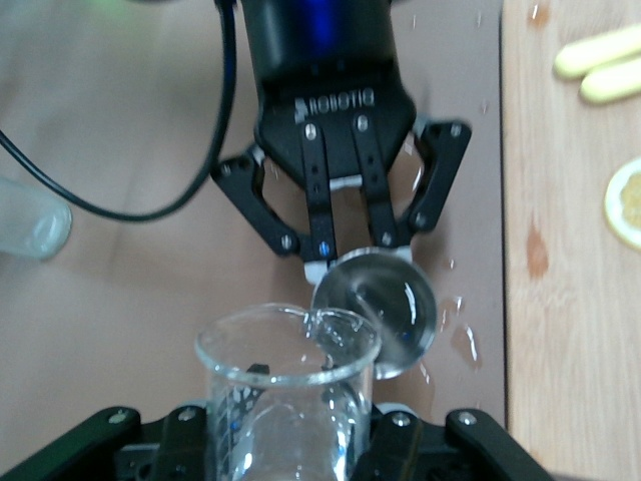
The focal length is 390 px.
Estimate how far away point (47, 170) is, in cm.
48.3
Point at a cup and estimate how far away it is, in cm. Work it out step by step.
Position in the image: (272, 436)
Endpoints: (208, 392), (371, 392)
Size in the image = 371 - 208 = 163 px
Physical size ≈ 4.4 cm
Depth = focal length * physical size / size in the image = 390 * 4.4 / 163 = 10.5 cm
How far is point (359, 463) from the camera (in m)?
0.087
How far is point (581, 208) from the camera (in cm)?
23.5
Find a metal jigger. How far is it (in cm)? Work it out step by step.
Position in the image: (373, 283)
Endpoints: (339, 258), (424, 353)
Size in the image = sqrt((424 - 339)^2 + (353 - 258)^2) = 127 px
Physical size ≈ 4.9 cm
Depth = focal length * physical size / size in the image = 390 * 4.9 / 127 = 15.0 cm
